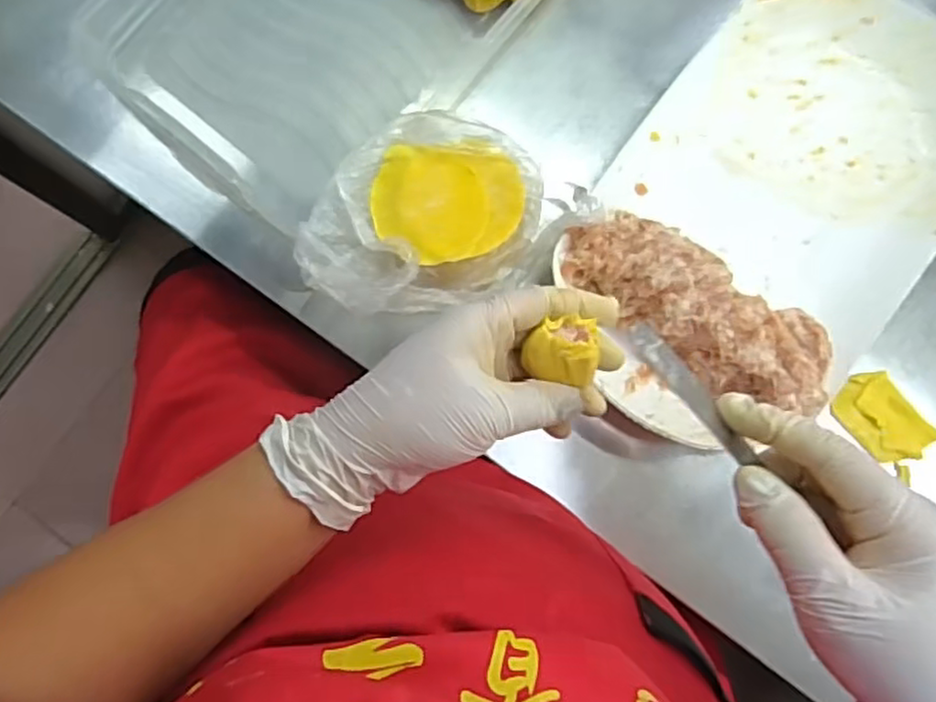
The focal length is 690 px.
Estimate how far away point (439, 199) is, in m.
0.411
